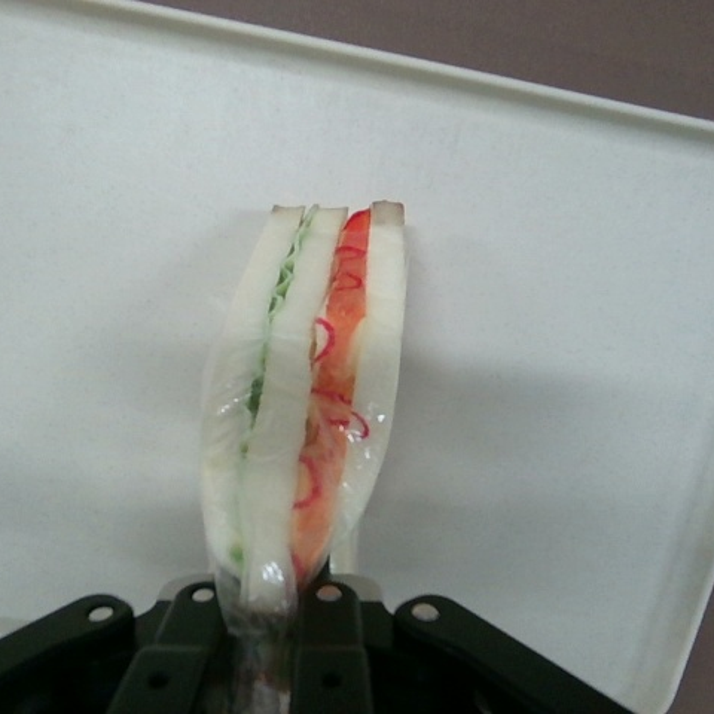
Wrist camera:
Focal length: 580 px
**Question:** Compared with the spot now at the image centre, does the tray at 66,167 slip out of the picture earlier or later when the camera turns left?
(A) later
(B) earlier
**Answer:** A

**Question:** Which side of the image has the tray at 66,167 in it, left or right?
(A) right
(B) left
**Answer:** B

